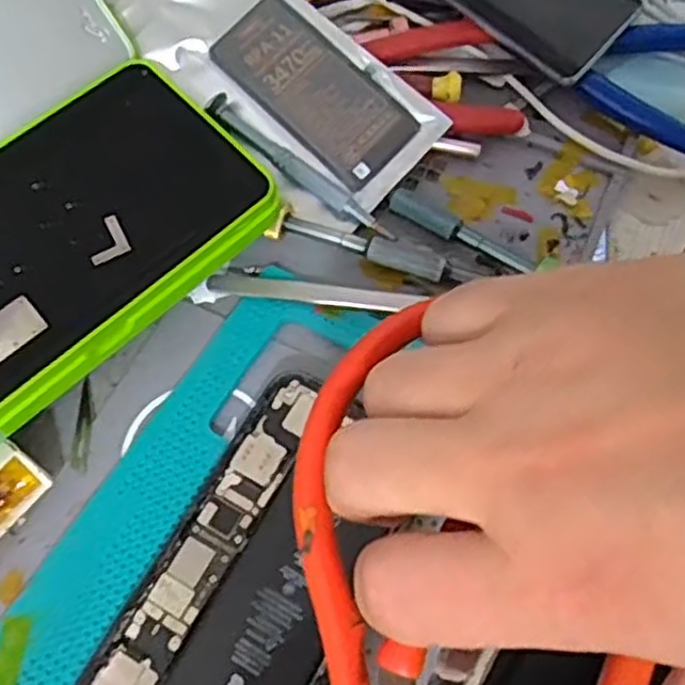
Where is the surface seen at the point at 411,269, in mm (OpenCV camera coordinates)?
(30, -32, 333)

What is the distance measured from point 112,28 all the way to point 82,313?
141 mm

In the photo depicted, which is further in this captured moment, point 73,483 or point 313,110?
point 313,110

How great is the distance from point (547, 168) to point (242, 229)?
0.498ft

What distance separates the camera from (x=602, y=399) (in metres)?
0.15

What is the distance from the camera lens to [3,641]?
0.28 meters

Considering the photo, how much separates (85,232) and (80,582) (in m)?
0.14

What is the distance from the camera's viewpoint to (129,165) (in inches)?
12.90

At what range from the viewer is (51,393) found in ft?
0.97

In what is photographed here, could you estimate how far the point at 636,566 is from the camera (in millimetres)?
147

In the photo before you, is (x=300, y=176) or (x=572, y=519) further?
(x=300, y=176)

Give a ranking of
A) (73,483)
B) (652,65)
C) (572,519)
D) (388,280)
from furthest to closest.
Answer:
(652,65), (388,280), (73,483), (572,519)

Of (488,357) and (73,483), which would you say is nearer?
(488,357)

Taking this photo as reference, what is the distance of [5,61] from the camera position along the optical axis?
33.4cm

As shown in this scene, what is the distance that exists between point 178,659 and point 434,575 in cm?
14.6

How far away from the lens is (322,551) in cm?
19.3

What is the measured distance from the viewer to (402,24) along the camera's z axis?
0.38 m

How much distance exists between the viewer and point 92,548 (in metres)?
0.29

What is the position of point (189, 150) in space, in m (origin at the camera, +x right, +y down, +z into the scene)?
(-0.067, -0.083, 0.326)

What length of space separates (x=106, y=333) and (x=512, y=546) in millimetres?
199

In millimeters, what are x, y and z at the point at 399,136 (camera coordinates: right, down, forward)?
(27, -97, 351)

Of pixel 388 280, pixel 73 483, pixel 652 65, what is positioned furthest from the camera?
pixel 652 65

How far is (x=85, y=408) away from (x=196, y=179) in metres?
0.11
